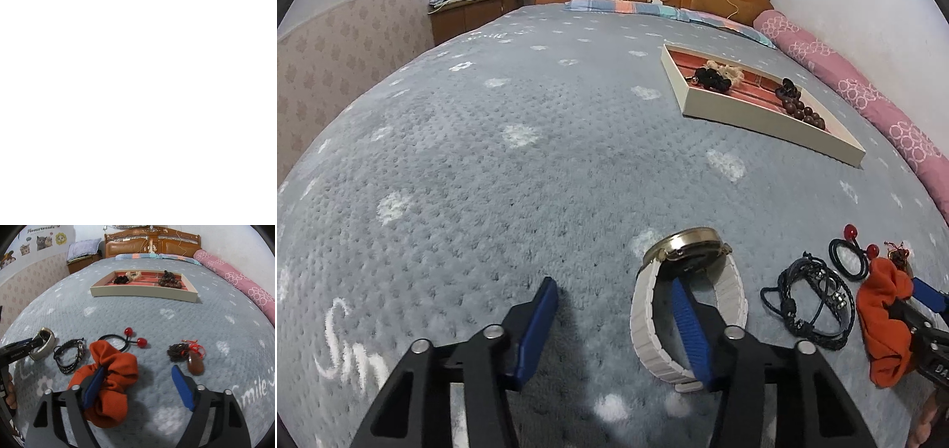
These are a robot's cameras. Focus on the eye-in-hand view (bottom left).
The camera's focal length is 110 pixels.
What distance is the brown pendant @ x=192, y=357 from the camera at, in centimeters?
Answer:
The camera is 13.5 cm from the brown pendant @ x=192, y=357.
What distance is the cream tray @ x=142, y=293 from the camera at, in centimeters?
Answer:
The camera is 28.1 cm from the cream tray @ x=142, y=293.
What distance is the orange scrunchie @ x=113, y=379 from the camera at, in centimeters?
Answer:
The camera is 10.5 cm from the orange scrunchie @ x=113, y=379.
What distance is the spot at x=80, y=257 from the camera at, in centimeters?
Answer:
The camera is 126.9 cm from the spot at x=80, y=257.
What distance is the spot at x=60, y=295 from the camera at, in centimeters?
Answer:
The camera is 37.4 cm from the spot at x=60, y=295.
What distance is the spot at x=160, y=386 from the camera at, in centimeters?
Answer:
The camera is 12.2 cm from the spot at x=160, y=386.
